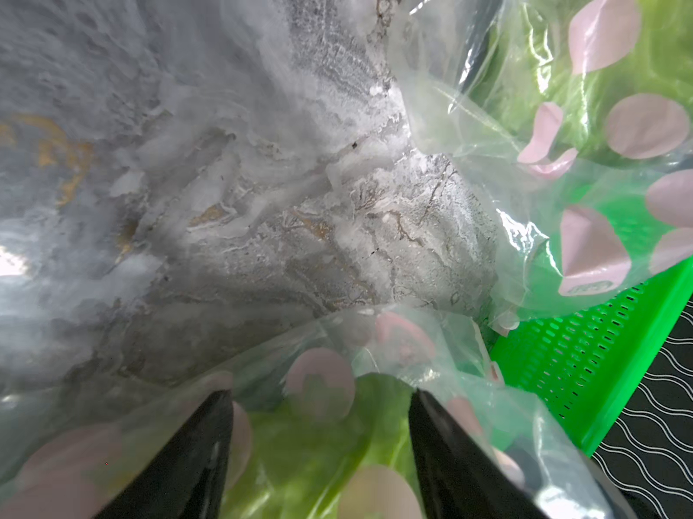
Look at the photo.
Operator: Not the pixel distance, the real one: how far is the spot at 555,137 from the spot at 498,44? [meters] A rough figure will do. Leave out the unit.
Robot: 0.05
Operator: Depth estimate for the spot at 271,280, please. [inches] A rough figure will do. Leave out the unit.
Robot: 5
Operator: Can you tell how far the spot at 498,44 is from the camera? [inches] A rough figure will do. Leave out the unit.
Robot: 5
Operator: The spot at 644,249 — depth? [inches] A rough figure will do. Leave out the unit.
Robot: 6
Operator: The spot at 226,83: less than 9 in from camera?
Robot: yes
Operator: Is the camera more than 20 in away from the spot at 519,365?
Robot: no
